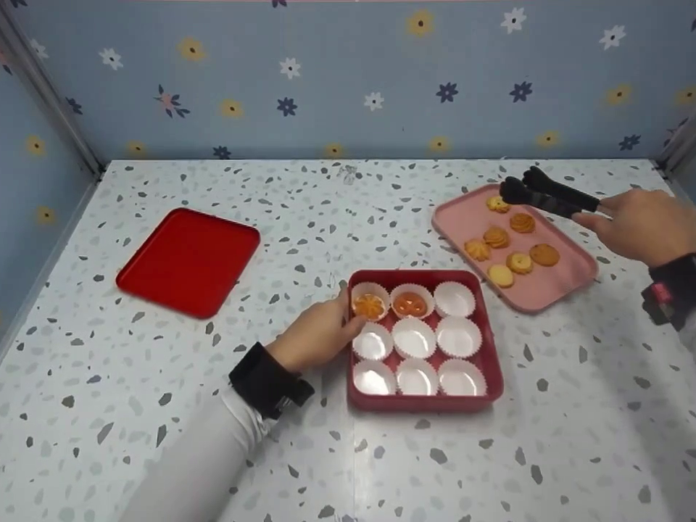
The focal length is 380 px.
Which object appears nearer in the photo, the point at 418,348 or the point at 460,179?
the point at 418,348

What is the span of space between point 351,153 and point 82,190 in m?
0.58

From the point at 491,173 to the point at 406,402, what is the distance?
49.5cm

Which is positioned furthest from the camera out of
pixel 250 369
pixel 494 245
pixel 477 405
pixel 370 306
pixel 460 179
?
pixel 460 179

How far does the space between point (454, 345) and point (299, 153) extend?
49.3cm

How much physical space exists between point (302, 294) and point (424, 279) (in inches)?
7.43

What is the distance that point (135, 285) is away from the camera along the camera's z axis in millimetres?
596

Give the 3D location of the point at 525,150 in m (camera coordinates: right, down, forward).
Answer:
(0.358, -0.222, 0.800)

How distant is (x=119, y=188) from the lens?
0.73 meters

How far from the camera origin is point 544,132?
77.7cm

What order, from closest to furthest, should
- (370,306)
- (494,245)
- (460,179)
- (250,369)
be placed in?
(250,369) → (370,306) → (494,245) → (460,179)

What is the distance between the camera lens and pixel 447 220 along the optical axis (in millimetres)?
680

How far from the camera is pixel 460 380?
0.49 m

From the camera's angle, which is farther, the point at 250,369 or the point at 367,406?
the point at 367,406

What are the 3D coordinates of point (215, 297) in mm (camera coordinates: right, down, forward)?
(-210, 58, 590)

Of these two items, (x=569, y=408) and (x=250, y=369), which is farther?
(x=569, y=408)

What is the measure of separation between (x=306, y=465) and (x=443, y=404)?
0.19m

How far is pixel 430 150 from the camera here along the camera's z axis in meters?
0.80

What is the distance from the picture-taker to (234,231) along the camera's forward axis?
670 millimetres

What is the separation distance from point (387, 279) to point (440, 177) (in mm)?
295

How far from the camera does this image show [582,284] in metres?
0.61

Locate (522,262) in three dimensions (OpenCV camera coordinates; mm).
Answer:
(278, 2, 631)

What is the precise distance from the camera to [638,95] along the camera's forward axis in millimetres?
724
